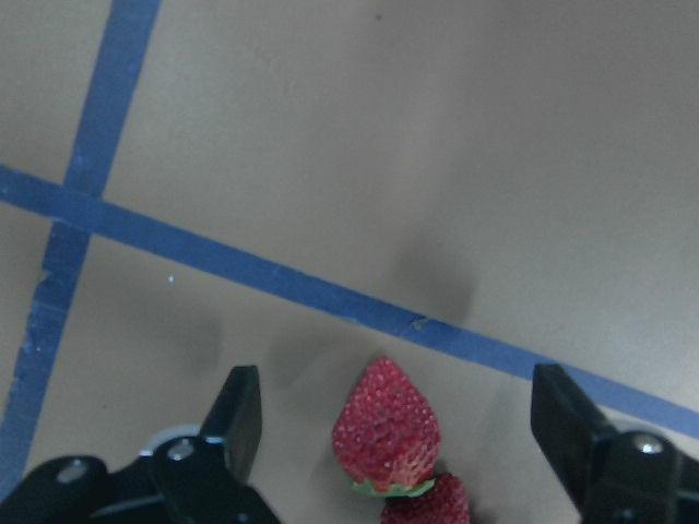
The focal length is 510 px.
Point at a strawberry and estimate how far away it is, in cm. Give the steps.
Location: (387, 437)
Edge pixels: (356, 387), (420, 494)
Apparent size = sqrt((420 - 356)^2 + (494 - 387)^2) = 125 px
Physical size: about 3.5 cm
Depth = focal length * physical size / apparent size = 510 * 3.5 / 125 = 14.3 cm
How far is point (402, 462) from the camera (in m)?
0.142
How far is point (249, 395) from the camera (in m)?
0.134
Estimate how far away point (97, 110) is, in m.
0.124
